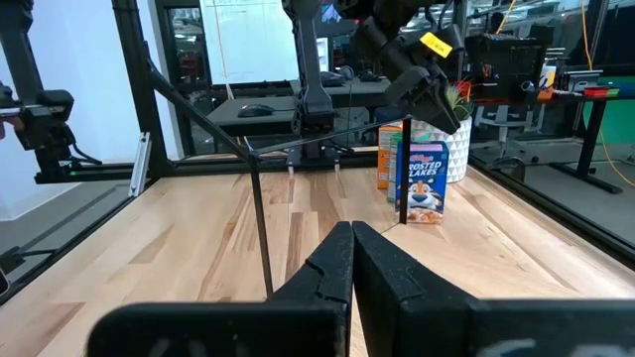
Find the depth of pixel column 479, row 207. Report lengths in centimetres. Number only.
54.7
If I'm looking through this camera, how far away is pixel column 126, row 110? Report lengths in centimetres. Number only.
315.8
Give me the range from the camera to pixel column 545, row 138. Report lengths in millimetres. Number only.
3659
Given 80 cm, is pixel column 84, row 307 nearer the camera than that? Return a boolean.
True
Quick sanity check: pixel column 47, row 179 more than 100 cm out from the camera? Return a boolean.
False
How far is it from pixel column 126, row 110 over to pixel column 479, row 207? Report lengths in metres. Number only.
3.501
